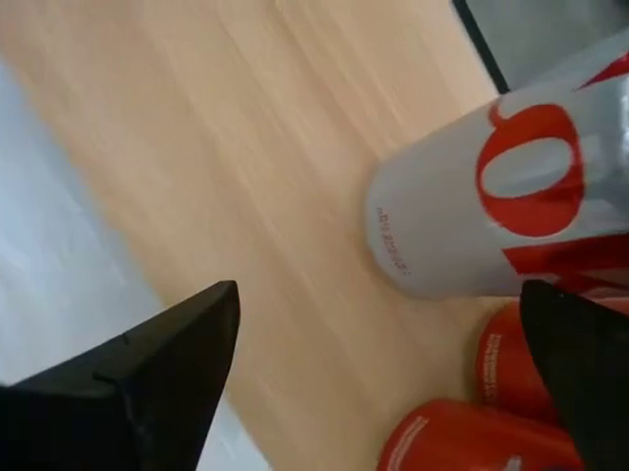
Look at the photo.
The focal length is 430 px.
### If you slide a sheet of paper down over the printed photo from its top edge, which of the Diet Coke can at (583, 189) or the red can at (452, 436) gets hidden first?
A) the red can B) the Diet Coke can
B

### Would sliding the red can at (452, 436) a little leftward in the image bring it nearer to the Diet Coke can at (583, 189)?
A) no B) yes
A

### Which is horizontally closer to the left edge of the image, the red can at (452, 436) or the Diet Coke can at (583, 189)?
A) the red can B) the Diet Coke can
A

### Moving at the same steady speed straight from the camera, which could the gripper reach last, the Diet Coke can at (583, 189) or the red can at (452, 436)?
A) the red can B) the Diet Coke can
A

### By the rule that equal-sized things look smaller with distance, which of two equal-sized objects at these positions would seem largest, the Diet Coke can at (583, 189) or the red can at (452, 436)?
A) the Diet Coke can B) the red can
A

